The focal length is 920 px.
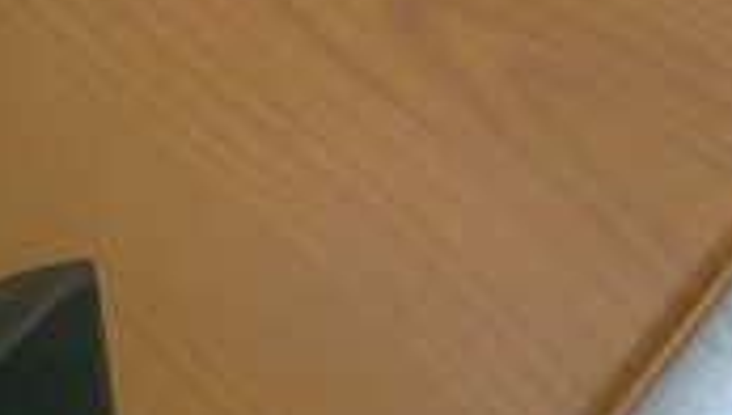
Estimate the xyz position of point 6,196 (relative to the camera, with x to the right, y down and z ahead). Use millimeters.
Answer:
(-86, -2, 235)

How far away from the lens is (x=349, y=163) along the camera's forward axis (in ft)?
0.72

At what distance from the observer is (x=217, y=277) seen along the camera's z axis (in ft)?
0.69

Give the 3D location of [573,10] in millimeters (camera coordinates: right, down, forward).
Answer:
(52, -49, 227)

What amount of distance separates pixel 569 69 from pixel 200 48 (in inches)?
3.76

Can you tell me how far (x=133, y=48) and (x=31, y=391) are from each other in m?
0.18

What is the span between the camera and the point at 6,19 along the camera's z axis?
0.877ft

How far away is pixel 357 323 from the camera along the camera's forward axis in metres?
0.20

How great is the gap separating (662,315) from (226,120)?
115 mm

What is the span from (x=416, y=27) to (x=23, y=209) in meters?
0.10

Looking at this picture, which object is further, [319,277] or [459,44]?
[459,44]

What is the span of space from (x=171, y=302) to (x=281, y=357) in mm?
30

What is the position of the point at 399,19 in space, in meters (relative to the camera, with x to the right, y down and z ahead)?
(0.009, -0.048, 0.238)

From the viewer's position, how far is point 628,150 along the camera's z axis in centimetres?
20.4

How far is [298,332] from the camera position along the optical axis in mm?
199

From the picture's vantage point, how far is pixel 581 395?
0.18m

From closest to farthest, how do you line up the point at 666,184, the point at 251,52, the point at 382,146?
1. the point at 666,184
2. the point at 382,146
3. the point at 251,52

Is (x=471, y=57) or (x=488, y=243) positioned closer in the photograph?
(x=488, y=243)

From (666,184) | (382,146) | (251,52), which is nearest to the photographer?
(666,184)

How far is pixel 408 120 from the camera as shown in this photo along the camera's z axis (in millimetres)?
221

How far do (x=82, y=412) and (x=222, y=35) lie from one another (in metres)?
0.17

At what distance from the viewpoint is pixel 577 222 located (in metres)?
0.20

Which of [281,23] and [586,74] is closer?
[586,74]
